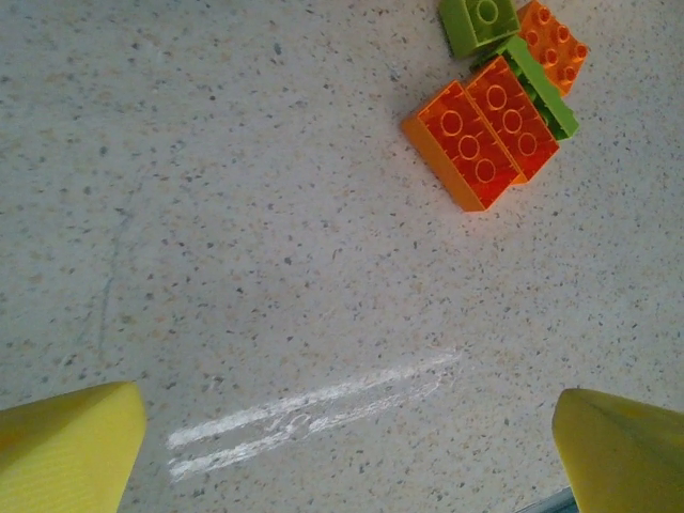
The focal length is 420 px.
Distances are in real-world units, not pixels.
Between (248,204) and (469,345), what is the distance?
0.504ft

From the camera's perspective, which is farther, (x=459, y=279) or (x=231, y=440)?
(x=459, y=279)

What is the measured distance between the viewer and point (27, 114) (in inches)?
6.79

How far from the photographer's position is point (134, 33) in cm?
18.4

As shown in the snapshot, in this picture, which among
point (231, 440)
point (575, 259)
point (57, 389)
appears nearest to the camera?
point (57, 389)

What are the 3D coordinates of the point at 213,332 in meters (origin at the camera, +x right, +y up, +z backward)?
(-0.063, -0.037, -0.202)

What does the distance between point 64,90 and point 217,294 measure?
0.361 feet

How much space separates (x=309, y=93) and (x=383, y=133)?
44 millimetres

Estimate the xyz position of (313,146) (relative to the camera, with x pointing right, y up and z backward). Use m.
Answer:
(-0.014, 0.056, -0.213)

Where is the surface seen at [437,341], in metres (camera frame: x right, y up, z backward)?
(0.056, -0.050, -0.243)

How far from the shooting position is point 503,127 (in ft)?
0.740

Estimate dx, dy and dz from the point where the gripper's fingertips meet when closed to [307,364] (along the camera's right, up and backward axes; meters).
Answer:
(-0.019, -0.023, -0.125)

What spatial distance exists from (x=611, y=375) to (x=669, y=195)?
139mm

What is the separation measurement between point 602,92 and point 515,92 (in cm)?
9.3

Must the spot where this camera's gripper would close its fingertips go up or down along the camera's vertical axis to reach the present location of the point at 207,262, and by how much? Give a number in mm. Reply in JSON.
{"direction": "up", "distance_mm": 31}

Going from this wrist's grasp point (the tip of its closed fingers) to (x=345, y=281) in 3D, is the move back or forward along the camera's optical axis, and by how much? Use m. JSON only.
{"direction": "forward", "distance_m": 0.130}

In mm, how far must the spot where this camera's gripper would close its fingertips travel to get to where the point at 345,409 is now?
143

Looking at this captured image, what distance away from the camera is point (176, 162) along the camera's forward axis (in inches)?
7.57

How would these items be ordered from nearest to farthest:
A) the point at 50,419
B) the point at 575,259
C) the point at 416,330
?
the point at 50,419
the point at 416,330
the point at 575,259

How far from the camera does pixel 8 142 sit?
0.171 m

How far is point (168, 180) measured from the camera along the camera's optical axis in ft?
0.628

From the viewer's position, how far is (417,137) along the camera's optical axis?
0.219 metres

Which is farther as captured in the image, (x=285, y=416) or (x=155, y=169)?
(x=285, y=416)

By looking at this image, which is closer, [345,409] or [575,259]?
[345,409]

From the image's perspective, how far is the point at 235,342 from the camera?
20.6 centimetres

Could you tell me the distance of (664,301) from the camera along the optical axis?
0.306 m

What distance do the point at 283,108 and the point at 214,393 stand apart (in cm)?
14.5
